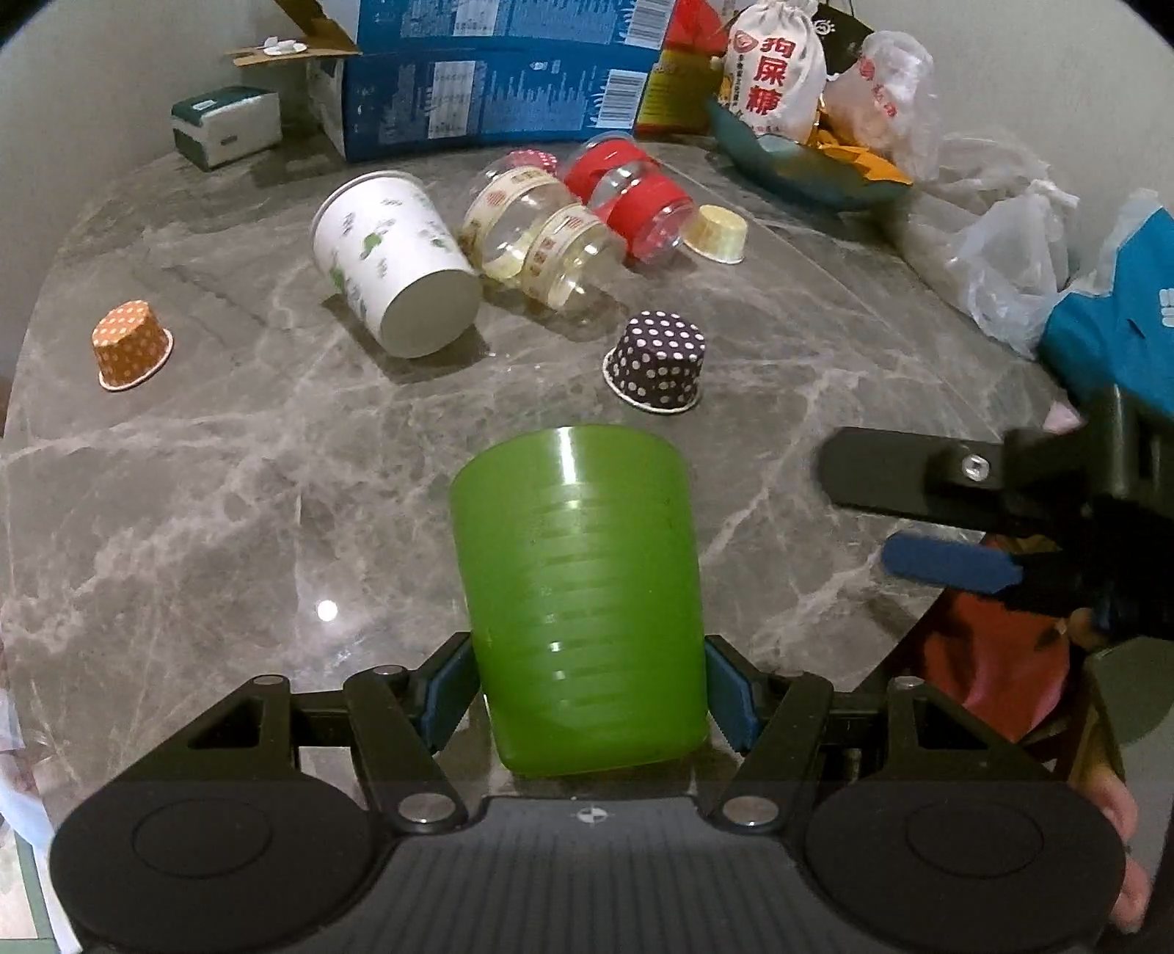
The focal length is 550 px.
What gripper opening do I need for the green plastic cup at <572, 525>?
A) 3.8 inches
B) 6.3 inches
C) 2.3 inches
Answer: C
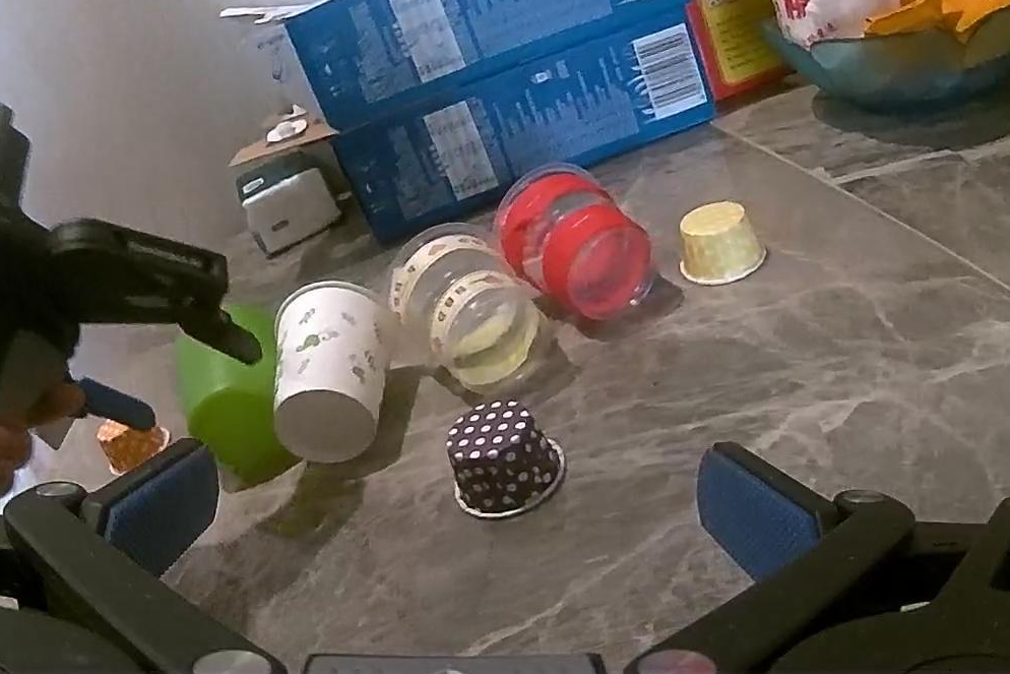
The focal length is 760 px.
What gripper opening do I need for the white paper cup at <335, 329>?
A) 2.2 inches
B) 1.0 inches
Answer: A
